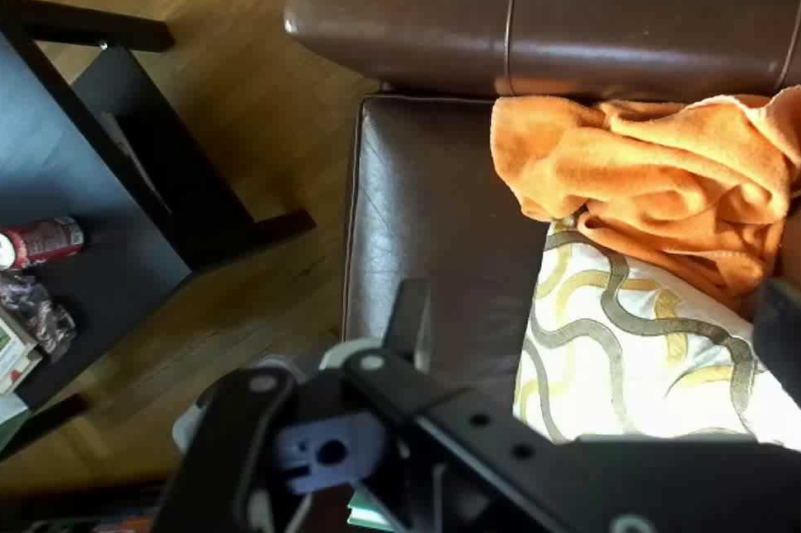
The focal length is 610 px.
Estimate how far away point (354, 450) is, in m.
0.12
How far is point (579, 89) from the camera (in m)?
0.68
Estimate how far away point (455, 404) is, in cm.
9.6
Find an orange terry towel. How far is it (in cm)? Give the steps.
Location: (680, 175)
Edge pixels: (686, 106), (697, 286)
Span in pixels = √((697 - 686)² + (286 - 106)²) = 180 px
Actual span ≈ 20.2 cm
Depth = focal length × actual span / span in pixels = 610 × 20.2 / 180 = 68.5 cm
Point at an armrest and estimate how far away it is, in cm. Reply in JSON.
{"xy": [446, 21], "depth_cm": 61.6}
